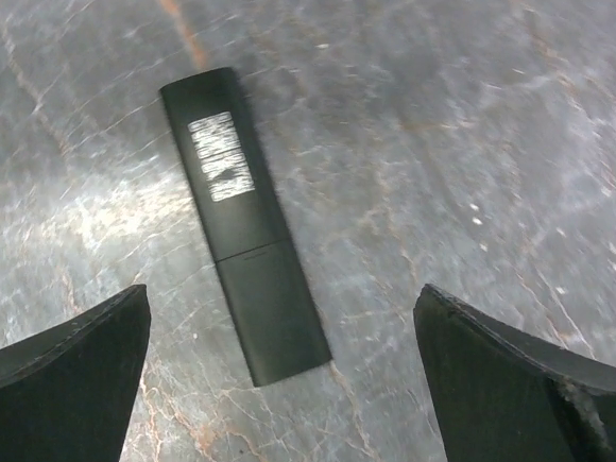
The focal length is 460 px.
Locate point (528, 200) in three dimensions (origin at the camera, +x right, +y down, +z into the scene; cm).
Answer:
(11.4, -1.6, 24.4)

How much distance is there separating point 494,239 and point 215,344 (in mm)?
151

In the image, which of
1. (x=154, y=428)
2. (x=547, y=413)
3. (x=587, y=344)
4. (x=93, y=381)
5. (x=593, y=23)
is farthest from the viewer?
(x=593, y=23)

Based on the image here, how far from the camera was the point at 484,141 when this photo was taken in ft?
0.804

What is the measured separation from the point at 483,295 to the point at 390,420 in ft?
0.255

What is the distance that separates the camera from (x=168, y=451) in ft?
0.700

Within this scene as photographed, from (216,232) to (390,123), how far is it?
0.106m

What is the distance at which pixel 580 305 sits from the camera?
239mm

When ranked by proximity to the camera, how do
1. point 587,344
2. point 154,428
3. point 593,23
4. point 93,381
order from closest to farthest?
point 93,381
point 154,428
point 587,344
point 593,23

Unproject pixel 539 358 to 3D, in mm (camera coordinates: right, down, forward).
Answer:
(43, 24, 87)

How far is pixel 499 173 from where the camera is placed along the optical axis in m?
0.244

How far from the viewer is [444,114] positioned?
0.804 ft

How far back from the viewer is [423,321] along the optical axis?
0.461 feet

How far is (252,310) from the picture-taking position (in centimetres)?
21.0

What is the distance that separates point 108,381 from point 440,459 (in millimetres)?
178

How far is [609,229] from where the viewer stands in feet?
0.806

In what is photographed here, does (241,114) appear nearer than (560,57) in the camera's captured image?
Yes

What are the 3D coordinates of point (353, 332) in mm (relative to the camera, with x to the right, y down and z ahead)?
(22, 51, 228)

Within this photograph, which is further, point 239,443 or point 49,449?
point 239,443

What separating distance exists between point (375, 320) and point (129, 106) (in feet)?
0.541

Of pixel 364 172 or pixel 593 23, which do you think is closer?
pixel 364 172

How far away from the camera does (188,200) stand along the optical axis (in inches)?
8.98
